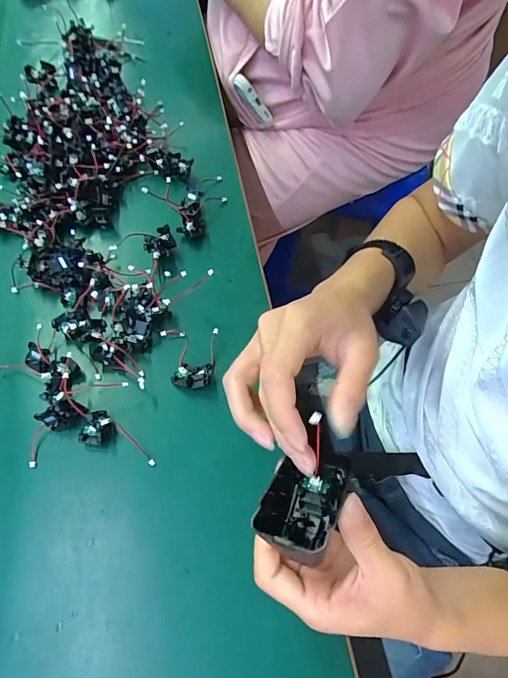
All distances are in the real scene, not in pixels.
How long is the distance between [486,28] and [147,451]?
0.704 m

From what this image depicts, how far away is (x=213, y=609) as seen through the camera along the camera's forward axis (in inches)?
10.58

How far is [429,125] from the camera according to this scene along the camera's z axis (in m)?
0.642

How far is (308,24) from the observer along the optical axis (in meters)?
0.477

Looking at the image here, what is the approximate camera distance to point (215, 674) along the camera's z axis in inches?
9.80

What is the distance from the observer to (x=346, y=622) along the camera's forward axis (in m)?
0.218

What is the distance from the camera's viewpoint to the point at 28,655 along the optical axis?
0.813ft

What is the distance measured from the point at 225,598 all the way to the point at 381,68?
572 millimetres

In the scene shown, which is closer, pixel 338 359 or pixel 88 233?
pixel 338 359

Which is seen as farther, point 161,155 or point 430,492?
point 161,155

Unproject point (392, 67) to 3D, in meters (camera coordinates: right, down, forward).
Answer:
(0.162, -0.313, 0.501)

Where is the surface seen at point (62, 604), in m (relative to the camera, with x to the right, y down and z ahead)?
(-0.141, 0.195, 0.265)

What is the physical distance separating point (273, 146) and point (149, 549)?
0.609 m

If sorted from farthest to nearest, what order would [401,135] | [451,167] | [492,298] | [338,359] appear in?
1. [401,135]
2. [451,167]
3. [492,298]
4. [338,359]

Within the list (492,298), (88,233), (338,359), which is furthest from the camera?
(88,233)

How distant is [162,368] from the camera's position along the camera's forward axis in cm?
36.7

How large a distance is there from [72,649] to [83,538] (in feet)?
0.240

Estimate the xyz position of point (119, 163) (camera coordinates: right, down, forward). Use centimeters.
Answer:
(-15.6, -19.9, 48.1)

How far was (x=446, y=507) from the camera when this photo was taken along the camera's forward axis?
383 mm

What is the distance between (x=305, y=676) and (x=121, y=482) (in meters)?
0.199

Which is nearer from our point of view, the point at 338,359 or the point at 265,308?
the point at 338,359

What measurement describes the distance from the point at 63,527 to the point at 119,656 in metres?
0.102

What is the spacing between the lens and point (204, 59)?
589mm
